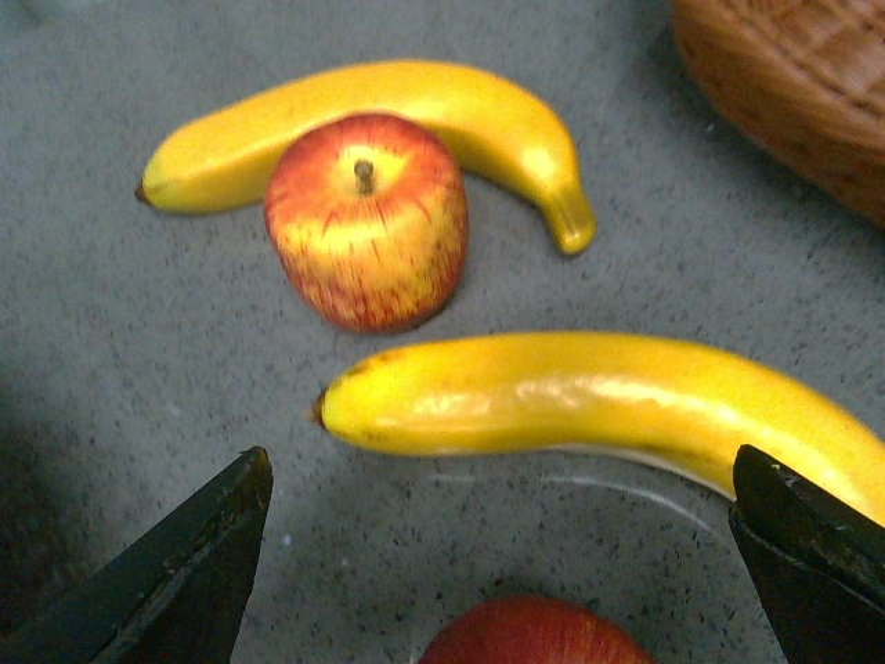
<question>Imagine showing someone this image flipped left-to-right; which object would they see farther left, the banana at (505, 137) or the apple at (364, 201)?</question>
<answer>the banana</answer>
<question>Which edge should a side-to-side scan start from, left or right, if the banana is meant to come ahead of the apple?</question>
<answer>right</answer>
